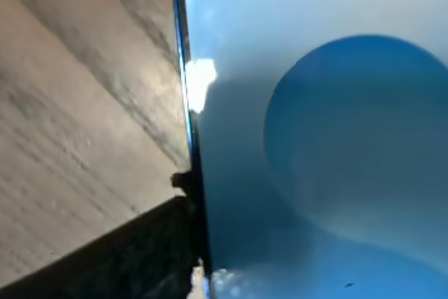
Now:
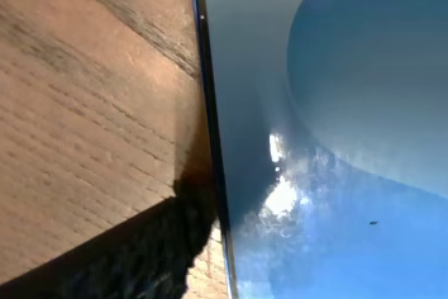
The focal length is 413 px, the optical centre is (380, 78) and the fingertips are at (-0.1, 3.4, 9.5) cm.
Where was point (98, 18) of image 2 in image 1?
[79, 77]
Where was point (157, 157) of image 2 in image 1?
[101, 210]
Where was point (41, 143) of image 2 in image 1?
out of view
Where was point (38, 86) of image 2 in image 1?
[3, 130]
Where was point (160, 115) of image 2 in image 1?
[114, 170]
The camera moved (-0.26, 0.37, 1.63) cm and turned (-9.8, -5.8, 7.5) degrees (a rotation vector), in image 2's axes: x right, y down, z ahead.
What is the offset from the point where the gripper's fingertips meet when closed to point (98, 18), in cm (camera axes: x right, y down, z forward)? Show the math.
In image 1: (79, 77)
Lens distortion: small
With the camera's turn undone = (79, 77) rotated by (9.8, 5.8, -7.5) degrees = (135, 43)
Parallax in x = 135 - 98 = 37 px
Pixels from centre = 135 - 380 = -245 px
Depth = (focal length * move right - pixels from centre * move ahead) / parallax = (413 * (-0.26) - (-245) * 1.63) / 37 = (-107.38 - (-399.35)) / 37 = 291.97 / 37 = 7.9 cm
Right of the camera = (x - centre x) * depth / focal length = (98 - 380) * 7.9 / 413 = -5.4 cm
Down from the camera = (y - centre y) * depth / focal length = (18 - 78) * 7.9 / 413 = -1.1 cm
Offset = (right, down, depth) - fingertips = (-5.4, -1.1, 7.9) - (-0.1, 3.4, 9.5) = (-5.3, -4.5, -1.6) cm
Between the fingers? no
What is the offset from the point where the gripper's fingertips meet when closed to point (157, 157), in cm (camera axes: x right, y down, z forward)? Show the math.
In image 1: (101, 210)
Lens distortion: small
With the camera's turn undone = (101, 210) rotated by (9.8, 5.8, -7.5) degrees = (181, 159)
Parallax in x = 181 - 157 = 24 px
Pixels from centre = 181 - 380 = -199 px
Depth = (focal length * move right - pixels from centre * move ahead) / parallax = (413 * (-0.26) - (-199) * 1.63) / 24 = (-107.38 - (-324.37)) / 24 = 216.99 / 24 = 9.0 cm
Right of the camera = (x - centre x) * depth / focal length = (157 - 380) * 9.0 / 413 = -4.9 cm
Down from the camera = (y - centre y) * depth / focal length = (157 - 78) * 9.0 / 413 = 1.7 cm
Offset = (right, down, depth) - fingertips = (-4.9, 1.7, 9.0) - (-0.1, 3.4, 9.5) = (-4.8, -1.7, -0.5) cm
Between the fingers? maybe
